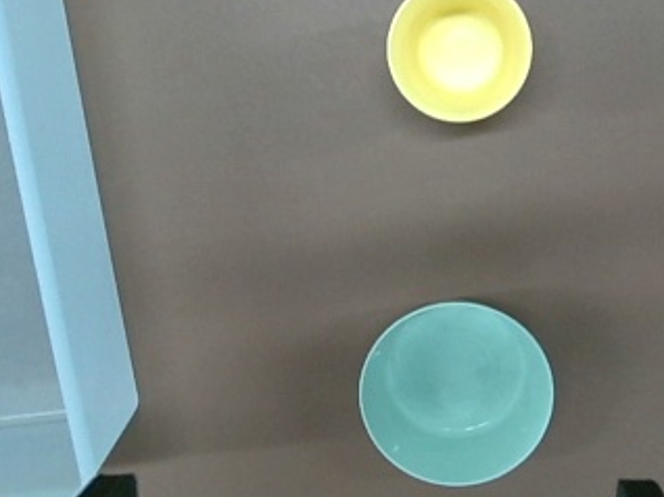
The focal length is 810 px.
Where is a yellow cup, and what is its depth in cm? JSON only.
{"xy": [460, 46], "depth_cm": 50.6}
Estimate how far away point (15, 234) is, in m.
0.53
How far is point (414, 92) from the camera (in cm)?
49.2
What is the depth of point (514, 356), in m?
0.55
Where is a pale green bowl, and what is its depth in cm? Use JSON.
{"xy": [456, 391], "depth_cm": 55.2}
